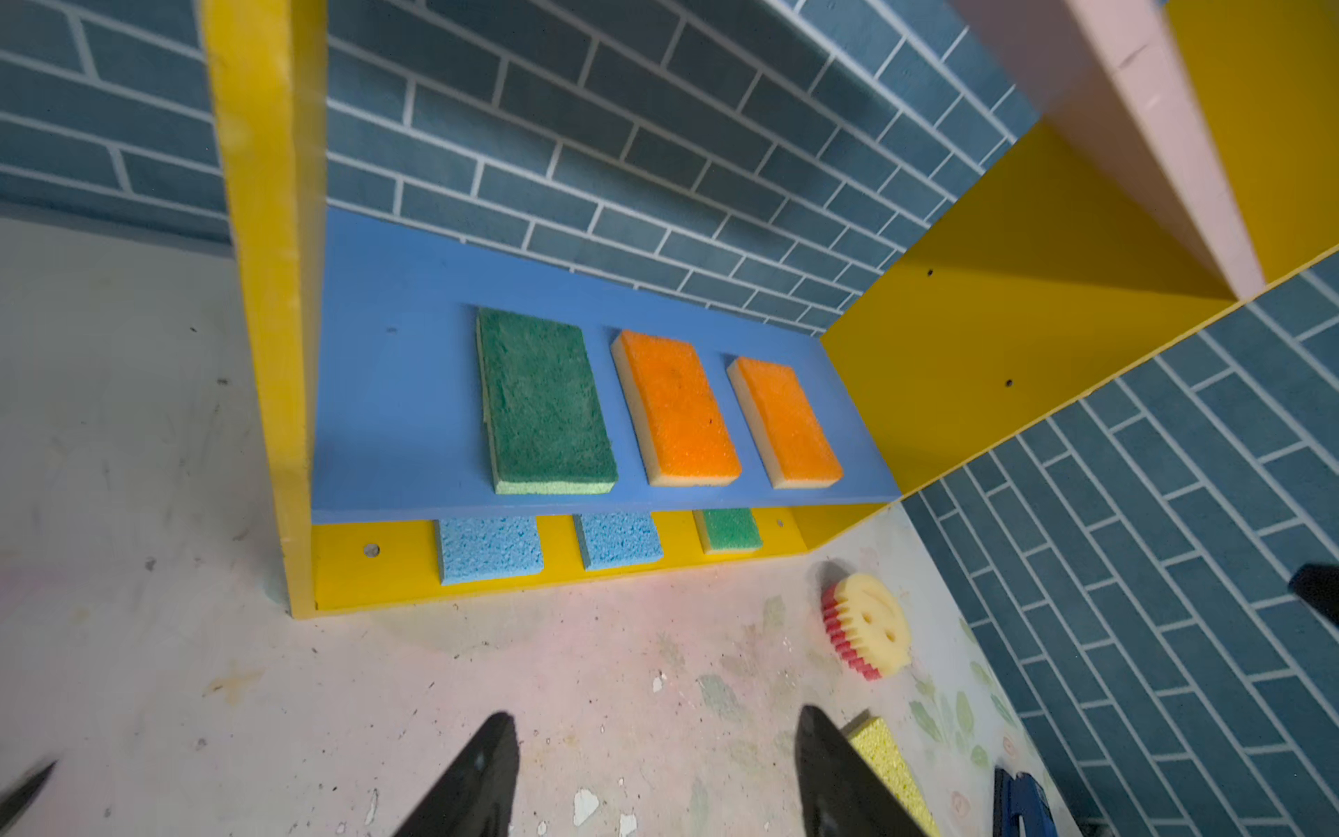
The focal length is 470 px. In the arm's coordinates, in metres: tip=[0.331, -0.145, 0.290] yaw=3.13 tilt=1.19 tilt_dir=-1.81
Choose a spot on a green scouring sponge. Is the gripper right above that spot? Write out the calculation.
Green scouring sponge: pixel (551, 451)
Going straight down, the gripper lands at: (415, 814)
Error right in the image ≈ 0.004 m
Error up in the image ≈ 0.149 m
Image right, in the arm's axes = (cos(yaw), sin(yaw)) = (cos(3.13), sin(3.13)) = (-1.000, 0.012)
Image up, in the arm's axes = (-sin(yaw), cos(yaw)) = (-0.012, -1.000)
Move = error right × image right + error up × image up = 0.004 × (-1.000, 0.012) + 0.149 × (-0.012, -1.000) = (-0.006, -0.149) m
Goal = tip + move = (0.331, -0.145) + (-0.006, -0.149) = (0.325, -0.294) m
Distance to move = √((-0.006)² + (-0.149)²) = 0.149 m
Lined up (within 0.02 m)? 0.149 ≥ 0.02, so no
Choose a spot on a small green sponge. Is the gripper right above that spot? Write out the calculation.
Small green sponge: pixel (727, 527)
Going straight down, the gripper lands at: (415, 814)
Error right in the image ≈ 0.236 m
Error up in the image ≈ 0.232 m
Image right, in the arm's axes = (cos(yaw), sin(yaw)) = (cos(3.13), sin(3.13)) = (-1.000, 0.012)
Image up, in the arm's axes = (-sin(yaw), cos(yaw)) = (-0.012, -1.000)
Move = error right × image right + error up × image up = 0.236 × (-1.000, 0.012) + 0.232 × (-0.012, -1.000) = (-0.239, -0.229) m
Goal = tip + move = (0.331, -0.145) + (-0.239, -0.229) = (0.092, -0.374) m
Distance to move = √((-0.239)² + (-0.229)²) = 0.331 m
Lined up (within 0.02 m)? 0.331 ≥ 0.02, so no
